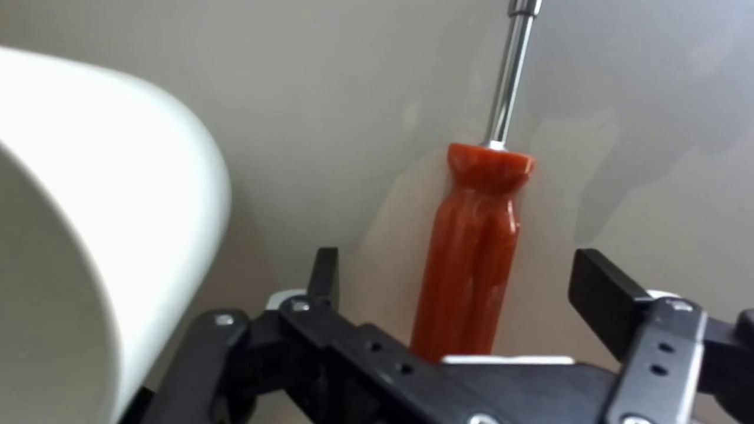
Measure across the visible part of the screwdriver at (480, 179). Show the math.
True span ~ 2.3 cm
Opposite edges: (451, 174), (520, 187)
Apparent span = sqrt((520 - 451)**2 + (187 - 174)**2) = 70 px
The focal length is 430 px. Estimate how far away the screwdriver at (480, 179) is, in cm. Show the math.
Depth = focal length * true span / apparent span = 430 * 2.3 / 70 = 14.1 cm
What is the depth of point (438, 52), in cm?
15.2
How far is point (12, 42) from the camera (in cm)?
14.1
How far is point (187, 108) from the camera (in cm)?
14.8
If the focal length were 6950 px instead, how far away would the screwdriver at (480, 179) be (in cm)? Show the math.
Depth = focal length * true span / apparent span = 6950 * 2.3 / 70 = 228.4 cm
